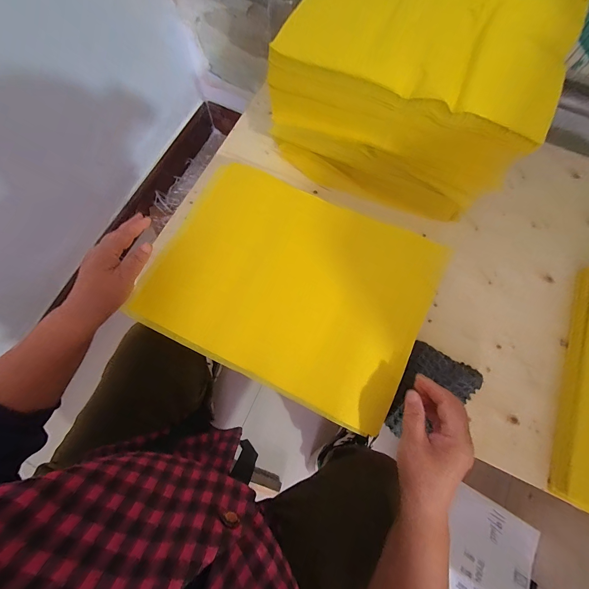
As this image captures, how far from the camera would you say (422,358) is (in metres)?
0.42

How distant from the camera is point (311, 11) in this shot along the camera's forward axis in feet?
1.22

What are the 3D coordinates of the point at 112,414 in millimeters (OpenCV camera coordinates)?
(-266, 177, 414)

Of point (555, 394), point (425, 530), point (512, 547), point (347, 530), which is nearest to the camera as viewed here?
point (425, 530)

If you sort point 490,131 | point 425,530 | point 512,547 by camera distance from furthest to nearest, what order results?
point 512,547 > point 490,131 > point 425,530

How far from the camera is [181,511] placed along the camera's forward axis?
0.734 feet

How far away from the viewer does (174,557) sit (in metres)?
0.19

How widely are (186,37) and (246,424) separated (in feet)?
3.77

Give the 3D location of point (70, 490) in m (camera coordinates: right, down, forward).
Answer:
(-0.159, 0.139, 0.200)

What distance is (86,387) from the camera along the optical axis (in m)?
0.48

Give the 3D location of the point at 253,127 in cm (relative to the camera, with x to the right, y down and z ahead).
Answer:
(-8.6, -35.0, 58.9)

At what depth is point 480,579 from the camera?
1.902 ft

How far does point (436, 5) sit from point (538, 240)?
416 mm

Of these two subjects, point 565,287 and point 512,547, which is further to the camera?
point 512,547

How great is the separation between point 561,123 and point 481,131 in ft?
1.64

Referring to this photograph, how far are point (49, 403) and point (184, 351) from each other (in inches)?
7.34

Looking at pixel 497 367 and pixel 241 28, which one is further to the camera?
pixel 241 28

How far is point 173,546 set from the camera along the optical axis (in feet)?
0.65

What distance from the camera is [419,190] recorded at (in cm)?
52.2

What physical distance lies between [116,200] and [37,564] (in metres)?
0.95

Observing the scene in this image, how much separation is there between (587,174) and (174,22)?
1.09 metres

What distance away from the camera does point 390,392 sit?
1.143 ft

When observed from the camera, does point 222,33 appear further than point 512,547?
Yes
